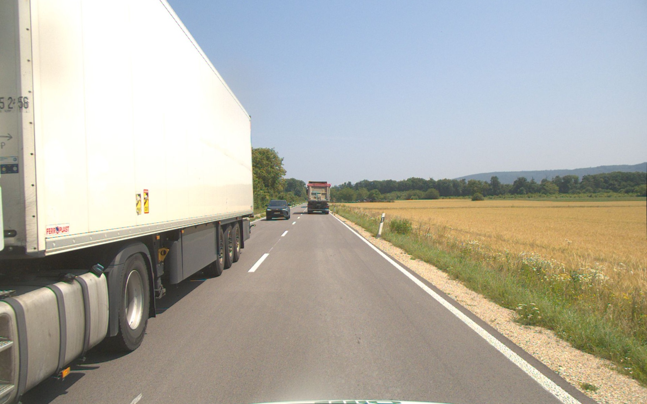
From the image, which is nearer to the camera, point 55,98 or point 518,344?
point 55,98

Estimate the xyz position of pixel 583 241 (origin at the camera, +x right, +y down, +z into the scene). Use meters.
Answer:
(9.29, 1.49, 19.84)

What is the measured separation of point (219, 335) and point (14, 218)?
335 centimetres

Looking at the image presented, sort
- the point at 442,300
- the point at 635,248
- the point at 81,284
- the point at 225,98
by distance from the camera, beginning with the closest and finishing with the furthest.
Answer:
1. the point at 81,284
2. the point at 442,300
3. the point at 225,98
4. the point at 635,248

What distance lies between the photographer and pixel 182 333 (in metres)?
6.32

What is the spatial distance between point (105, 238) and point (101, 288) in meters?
0.41

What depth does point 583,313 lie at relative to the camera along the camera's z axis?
25.5ft

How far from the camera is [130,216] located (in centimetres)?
531

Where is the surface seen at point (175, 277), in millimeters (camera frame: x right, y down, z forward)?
(-2045, 1000, 7254)

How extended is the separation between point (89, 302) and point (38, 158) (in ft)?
4.29

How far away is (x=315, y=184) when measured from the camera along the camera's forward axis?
61990 mm

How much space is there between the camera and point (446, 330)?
6.59 metres

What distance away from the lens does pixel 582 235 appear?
23187 mm

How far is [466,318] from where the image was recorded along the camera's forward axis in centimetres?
727

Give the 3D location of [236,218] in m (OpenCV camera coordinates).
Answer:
(-2.22, 0.46, 13.11)

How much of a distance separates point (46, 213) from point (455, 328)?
475 centimetres

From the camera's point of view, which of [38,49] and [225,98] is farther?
[225,98]

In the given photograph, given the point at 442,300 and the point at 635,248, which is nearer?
the point at 442,300

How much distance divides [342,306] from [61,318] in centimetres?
463

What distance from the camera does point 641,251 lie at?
53.0 feet

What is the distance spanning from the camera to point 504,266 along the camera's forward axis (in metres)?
12.6

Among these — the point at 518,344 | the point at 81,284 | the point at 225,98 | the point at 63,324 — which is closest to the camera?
the point at 63,324

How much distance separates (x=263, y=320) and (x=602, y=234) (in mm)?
21051
